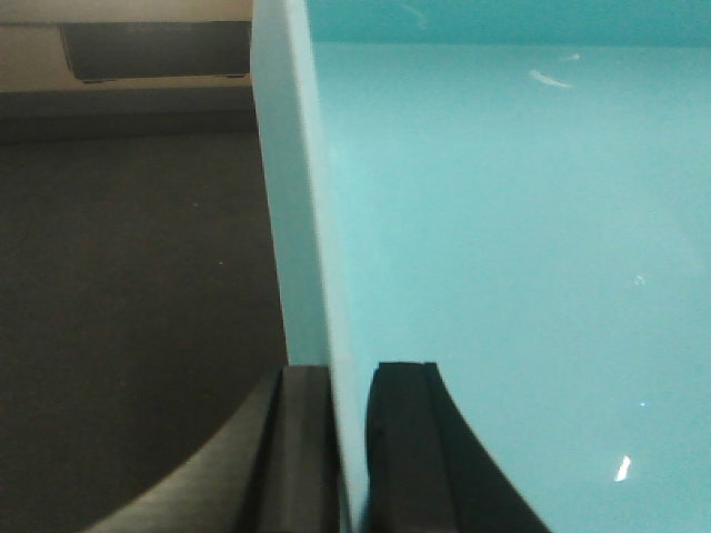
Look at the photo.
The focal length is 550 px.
depth reading for the blue bin at column 511, row 255 (millimeters)	225
the surface at column 32, row 441/the surface at column 229, row 301 farther from lens	surface at column 229, row 301
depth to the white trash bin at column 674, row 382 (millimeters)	can't see any white trash bin
the surface at column 647, row 218 camera distance (millimeters)	246
